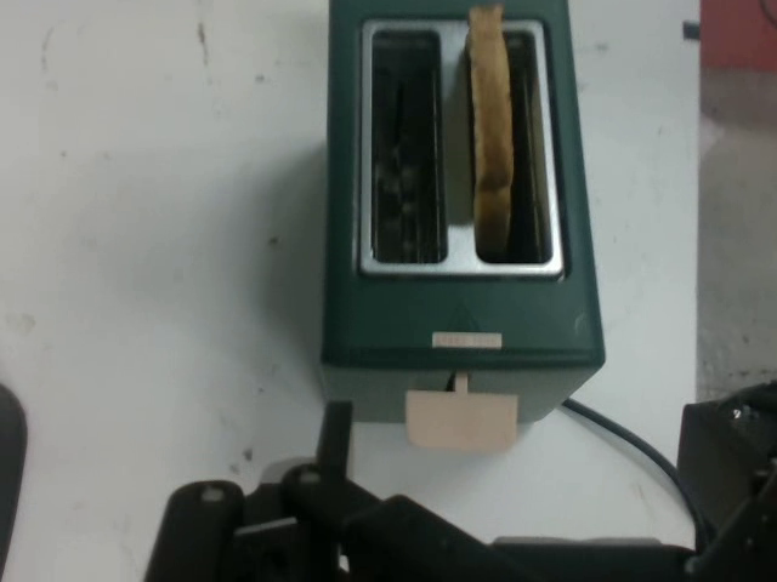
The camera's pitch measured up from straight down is 20 deg.
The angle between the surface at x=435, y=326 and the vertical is 86 deg.
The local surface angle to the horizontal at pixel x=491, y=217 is 77 deg.
